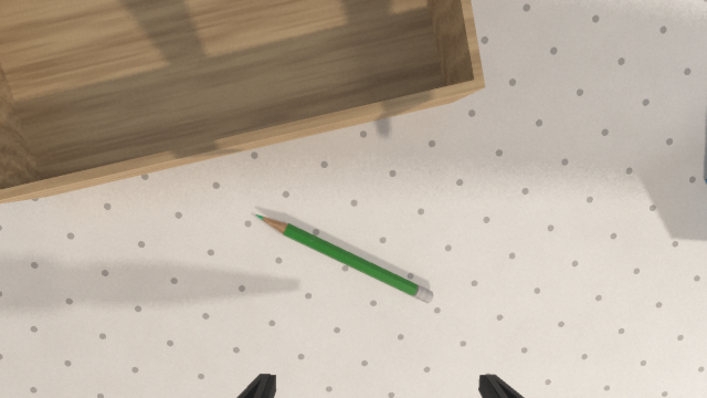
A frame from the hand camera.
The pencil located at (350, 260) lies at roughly 18 centimetres from the camera.
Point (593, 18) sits 17 centimetres from the camera.
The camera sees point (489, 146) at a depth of 18 centimetres.
